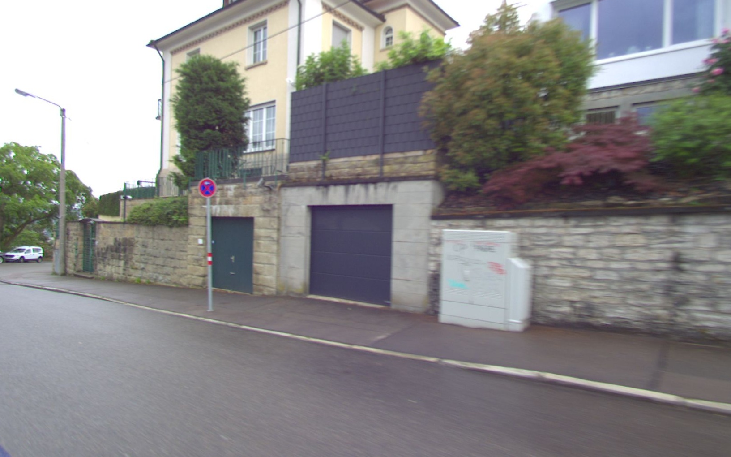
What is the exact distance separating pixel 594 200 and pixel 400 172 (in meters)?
3.80

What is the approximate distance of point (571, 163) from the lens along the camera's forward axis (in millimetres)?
7415

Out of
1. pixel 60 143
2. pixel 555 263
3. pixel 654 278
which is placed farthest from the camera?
pixel 60 143

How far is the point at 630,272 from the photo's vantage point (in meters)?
6.92

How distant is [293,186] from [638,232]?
24.5 ft

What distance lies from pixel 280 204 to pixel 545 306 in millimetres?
6818

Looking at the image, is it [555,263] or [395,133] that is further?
[395,133]

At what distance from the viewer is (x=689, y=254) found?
21.4ft

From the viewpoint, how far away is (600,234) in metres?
7.21

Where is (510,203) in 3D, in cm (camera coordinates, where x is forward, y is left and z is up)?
(815, -259, 43)

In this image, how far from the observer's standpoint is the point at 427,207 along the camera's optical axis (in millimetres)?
9044

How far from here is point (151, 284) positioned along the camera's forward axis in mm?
15398

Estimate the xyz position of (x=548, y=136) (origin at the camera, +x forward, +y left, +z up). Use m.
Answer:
(8.30, -3.33, 1.63)

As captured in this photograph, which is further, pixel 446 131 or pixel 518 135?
pixel 446 131

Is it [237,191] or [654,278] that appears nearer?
[654,278]

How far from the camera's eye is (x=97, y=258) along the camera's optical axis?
723 inches

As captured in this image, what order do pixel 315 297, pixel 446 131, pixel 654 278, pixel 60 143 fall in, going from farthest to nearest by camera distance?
pixel 60 143
pixel 315 297
pixel 446 131
pixel 654 278

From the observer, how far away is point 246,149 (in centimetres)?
1558

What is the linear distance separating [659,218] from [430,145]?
4.20 metres

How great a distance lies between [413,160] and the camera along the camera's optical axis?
9512 millimetres

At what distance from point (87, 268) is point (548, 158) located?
1989cm

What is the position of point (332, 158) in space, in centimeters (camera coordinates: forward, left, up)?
(1082, 81, 165)

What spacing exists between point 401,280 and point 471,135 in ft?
10.3
